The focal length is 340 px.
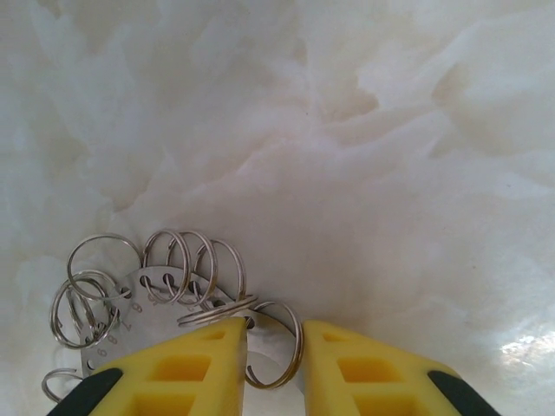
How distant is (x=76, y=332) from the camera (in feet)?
0.435

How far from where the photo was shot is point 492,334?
81mm

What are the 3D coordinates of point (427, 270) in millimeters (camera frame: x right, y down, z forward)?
(38, 15, 83)

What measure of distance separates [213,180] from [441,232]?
2.42 inches

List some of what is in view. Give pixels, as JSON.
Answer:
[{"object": "keyring", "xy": [142, 300]}]

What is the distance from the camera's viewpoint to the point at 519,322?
0.078 metres

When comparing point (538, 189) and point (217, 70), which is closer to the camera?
point (538, 189)

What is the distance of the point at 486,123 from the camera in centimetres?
7.3

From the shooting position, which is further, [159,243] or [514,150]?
[159,243]

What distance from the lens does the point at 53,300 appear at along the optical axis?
13.4 centimetres

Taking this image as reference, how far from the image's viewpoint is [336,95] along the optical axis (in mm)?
83

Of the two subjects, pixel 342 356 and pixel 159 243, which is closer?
pixel 342 356

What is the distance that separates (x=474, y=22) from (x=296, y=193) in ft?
0.178

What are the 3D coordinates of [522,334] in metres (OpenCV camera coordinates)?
(0.058, 0.029, 0.078)

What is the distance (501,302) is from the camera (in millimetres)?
79

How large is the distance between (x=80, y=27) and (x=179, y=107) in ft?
0.143

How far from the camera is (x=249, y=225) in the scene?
0.320 ft

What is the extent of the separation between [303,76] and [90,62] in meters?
0.070
